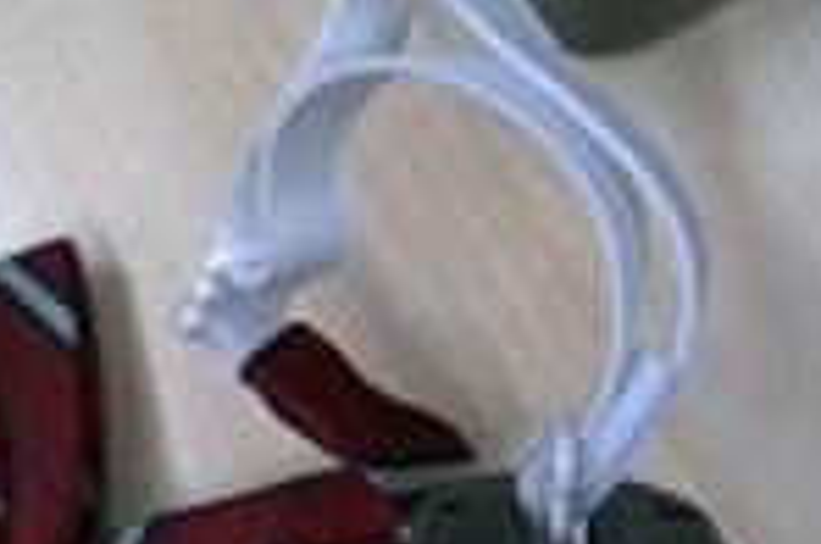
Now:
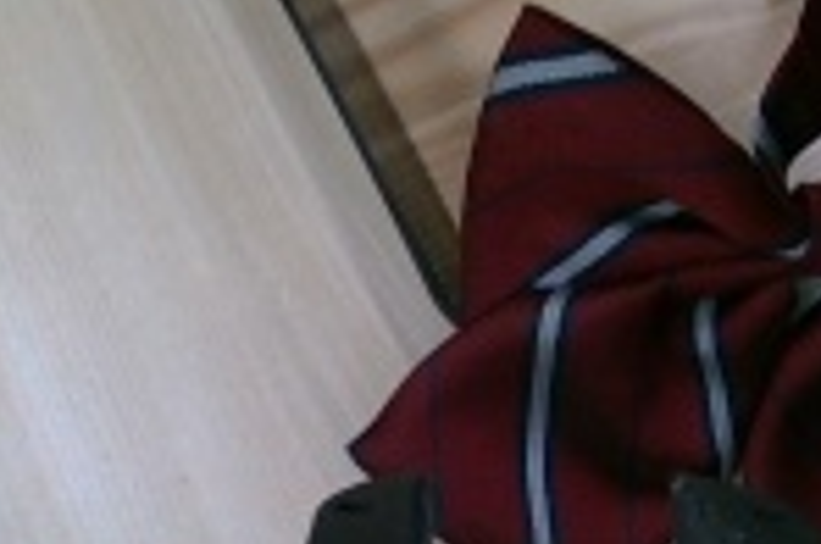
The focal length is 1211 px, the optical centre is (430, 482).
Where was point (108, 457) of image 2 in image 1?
[34, 192]
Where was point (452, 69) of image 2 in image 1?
out of view
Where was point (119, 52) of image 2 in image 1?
out of view
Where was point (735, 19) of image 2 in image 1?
out of view
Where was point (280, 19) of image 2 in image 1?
out of view
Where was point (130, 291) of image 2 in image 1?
out of view
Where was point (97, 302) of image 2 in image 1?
out of view
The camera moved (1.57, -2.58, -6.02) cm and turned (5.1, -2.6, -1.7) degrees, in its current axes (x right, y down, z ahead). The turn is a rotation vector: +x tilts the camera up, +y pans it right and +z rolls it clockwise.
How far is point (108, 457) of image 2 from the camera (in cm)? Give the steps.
Match in image 1: (34, 192)
Lens distortion: small
Corrected for the turn = (34, 192) rotated by (-5.1, 2.6, 1.7) degrees = (107, 297)
Parallax in y = 297 - 457 = -160 px
Pixels from centre = 297 - 482 = -185 px
Depth = (focal length · move down - pixels from centre · move ahead) / parallax = (1211 · (-2.58) - (-185) · (-6.02)) / (-160) = (-3124.38 - 1113.7) / (-160) = -4238.08 / (-160) = 26.5 cm
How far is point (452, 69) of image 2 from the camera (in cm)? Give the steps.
Match in image 1: out of view, so can't triangulate
Estimated depth ≈ 25.4 cm
